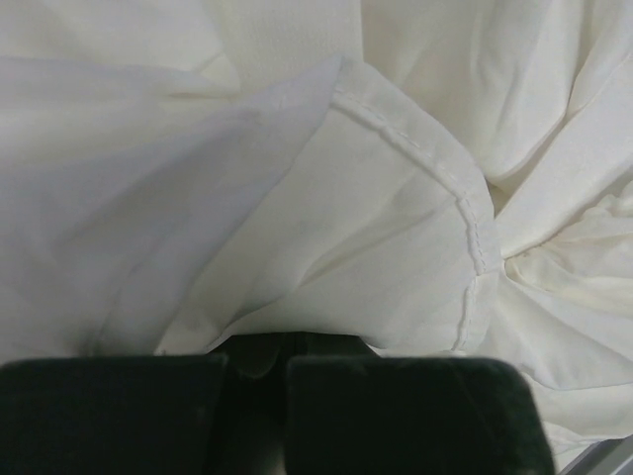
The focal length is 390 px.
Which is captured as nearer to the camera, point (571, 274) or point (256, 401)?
point (256, 401)

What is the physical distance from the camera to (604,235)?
0.383 ft

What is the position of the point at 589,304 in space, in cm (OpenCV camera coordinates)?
(8.9, 2.0, 12.6)

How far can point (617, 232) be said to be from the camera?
0.114 m

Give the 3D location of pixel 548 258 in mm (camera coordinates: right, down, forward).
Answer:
(75, 5, 125)

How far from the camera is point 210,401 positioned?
0.114 ft

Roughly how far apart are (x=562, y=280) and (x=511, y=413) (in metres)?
0.112

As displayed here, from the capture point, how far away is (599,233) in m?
0.118

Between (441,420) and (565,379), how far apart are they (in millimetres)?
125

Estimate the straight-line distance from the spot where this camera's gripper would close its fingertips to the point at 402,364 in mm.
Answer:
117

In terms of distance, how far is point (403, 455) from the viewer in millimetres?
29

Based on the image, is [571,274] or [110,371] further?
[571,274]

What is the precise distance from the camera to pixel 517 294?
0.131 metres

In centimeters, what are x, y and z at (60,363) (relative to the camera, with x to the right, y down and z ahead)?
(-2.3, 1.1, 3.4)

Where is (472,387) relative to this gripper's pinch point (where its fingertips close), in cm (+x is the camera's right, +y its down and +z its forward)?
(1.9, -0.4, -11.7)

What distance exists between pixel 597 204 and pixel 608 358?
0.168 ft

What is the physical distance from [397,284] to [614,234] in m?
0.070

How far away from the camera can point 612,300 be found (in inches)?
4.87

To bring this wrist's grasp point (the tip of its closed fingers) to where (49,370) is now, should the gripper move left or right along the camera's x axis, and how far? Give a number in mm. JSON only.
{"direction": "left", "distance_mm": 18}

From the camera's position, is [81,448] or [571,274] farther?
[571,274]

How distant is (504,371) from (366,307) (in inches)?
2.72

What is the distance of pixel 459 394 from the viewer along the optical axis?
3.2 centimetres

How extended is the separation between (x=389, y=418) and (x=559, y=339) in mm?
124

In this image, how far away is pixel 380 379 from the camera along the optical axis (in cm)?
3.3
